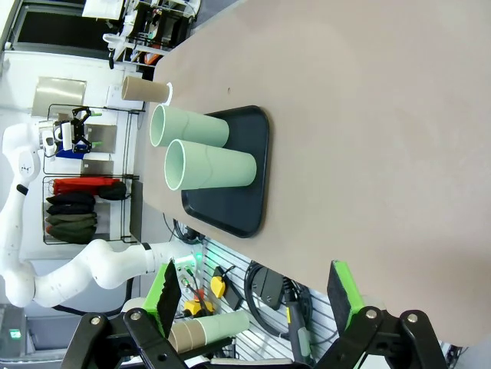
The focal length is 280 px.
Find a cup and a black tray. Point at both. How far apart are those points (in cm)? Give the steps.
Cup: pixel (195, 165), depth ≈ 44.1 cm
Black tray: pixel (232, 209), depth ≈ 59.9 cm
Gap across the image ≈ 9.6 cm
Depth gap = 59.9 - 44.1 = 15.8 cm
Distance = √(gap across the image² + depth gap²) = √(9.6² + 15.8²) = 18.5 cm
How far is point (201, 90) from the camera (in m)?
0.723
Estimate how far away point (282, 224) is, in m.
0.484
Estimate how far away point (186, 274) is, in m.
0.977
